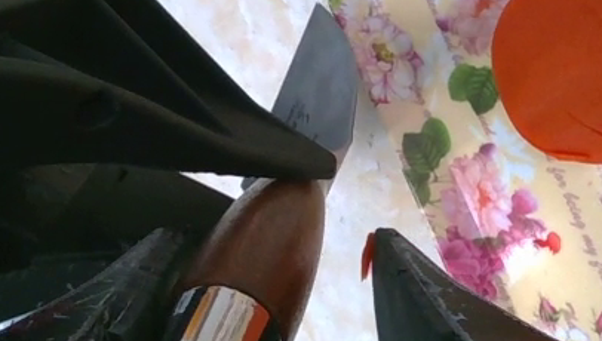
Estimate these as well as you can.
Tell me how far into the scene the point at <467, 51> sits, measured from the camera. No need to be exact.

23 cm

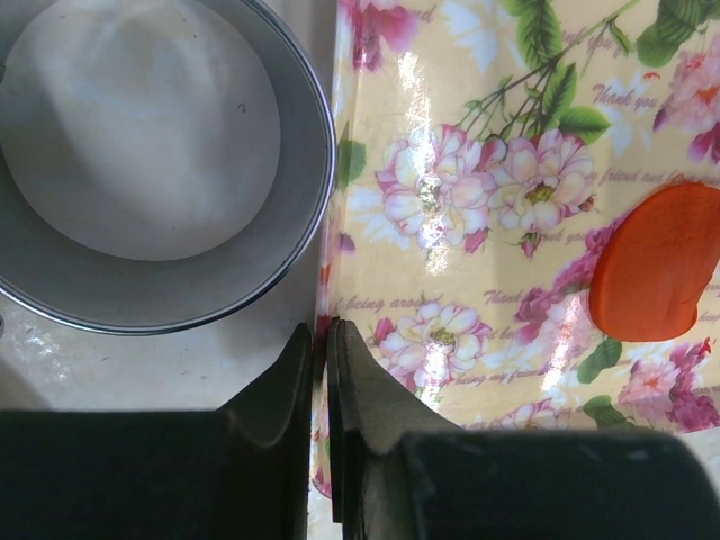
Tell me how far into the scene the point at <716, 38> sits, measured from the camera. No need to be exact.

16 cm

